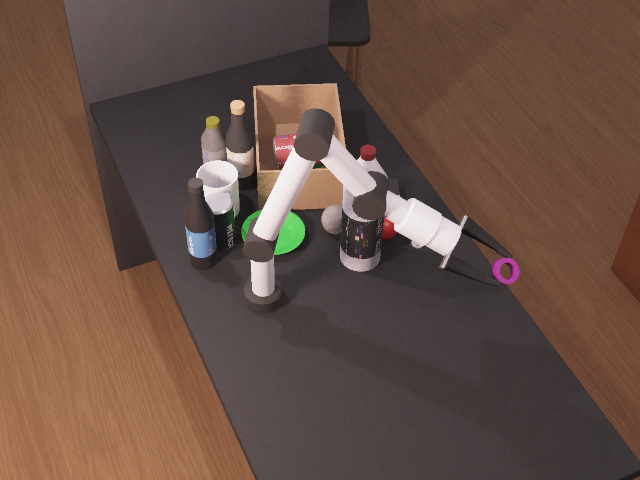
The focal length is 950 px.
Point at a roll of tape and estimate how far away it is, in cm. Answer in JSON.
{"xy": [513, 270], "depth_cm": 179.4}
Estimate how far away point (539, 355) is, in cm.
189.1
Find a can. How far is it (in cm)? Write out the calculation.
Location: (222, 219)
Opposite edges: (217, 192), (230, 247)
Apparent span = √((230 - 217)² + (247 - 192)²) = 57 px
Real span ≈ 12.8 cm
Depth = focal length · real span / apparent span = 950 · 12.8 / 57 = 213.3 cm
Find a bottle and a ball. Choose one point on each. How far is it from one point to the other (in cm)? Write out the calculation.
Bottle: at (200, 228), depth ≈ 192.7 cm
Ball: at (332, 219), depth ≈ 205.4 cm
Difference in the image plane ≈ 27.1 cm
Depth difference = 205.4 - 192.7 = 12.7 cm
Total distance = √(difference in the image plane² + depth difference²) = √(27.1² + 12.7²) = 29.9 cm
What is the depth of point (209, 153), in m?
2.13
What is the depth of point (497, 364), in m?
1.87
